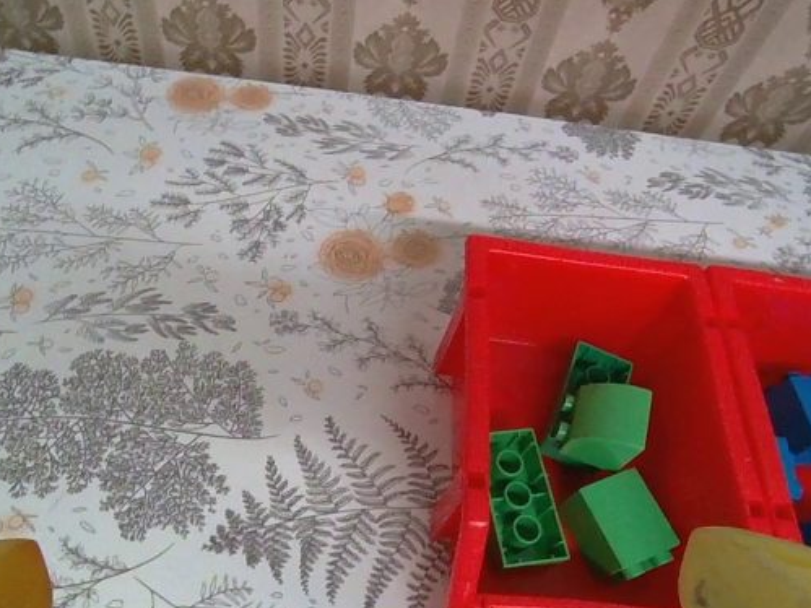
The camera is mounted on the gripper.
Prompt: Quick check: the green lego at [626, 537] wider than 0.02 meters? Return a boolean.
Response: True

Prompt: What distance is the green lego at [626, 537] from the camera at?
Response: Approximately 28.3 centimeters

